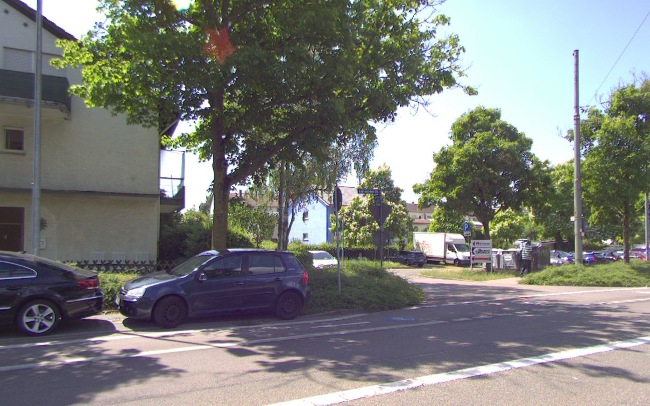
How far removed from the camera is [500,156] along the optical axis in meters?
26.2

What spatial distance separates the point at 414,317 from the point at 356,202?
36204 mm

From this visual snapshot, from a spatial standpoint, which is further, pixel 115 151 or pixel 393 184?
pixel 393 184

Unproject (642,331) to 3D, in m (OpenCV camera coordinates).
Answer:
(5.24, 2.04, 7.60)

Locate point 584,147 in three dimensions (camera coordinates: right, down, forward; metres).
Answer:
(13.87, -2.84, 25.24)

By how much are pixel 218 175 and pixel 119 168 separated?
270 inches

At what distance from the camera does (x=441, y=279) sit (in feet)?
69.1

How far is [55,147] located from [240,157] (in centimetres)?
790

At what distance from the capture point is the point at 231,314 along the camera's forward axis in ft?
32.3

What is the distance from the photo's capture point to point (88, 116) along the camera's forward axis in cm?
1716

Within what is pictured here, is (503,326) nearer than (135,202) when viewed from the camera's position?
Yes

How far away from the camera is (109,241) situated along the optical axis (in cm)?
1712

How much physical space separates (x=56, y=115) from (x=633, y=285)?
22.3 m

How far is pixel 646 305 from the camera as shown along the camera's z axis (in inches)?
440

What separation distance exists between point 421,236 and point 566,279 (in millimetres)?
27155

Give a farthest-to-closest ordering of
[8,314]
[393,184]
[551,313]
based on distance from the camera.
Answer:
[393,184] → [551,313] → [8,314]

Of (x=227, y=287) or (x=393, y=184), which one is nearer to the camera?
(x=227, y=287)

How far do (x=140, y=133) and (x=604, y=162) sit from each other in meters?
21.3

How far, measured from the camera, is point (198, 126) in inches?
539

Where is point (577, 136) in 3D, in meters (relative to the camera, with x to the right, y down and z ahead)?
(13.70, -3.46, 25.63)

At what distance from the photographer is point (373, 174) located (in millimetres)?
45893

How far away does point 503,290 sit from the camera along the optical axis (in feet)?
50.7

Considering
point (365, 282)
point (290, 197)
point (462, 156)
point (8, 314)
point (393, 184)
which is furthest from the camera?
point (393, 184)
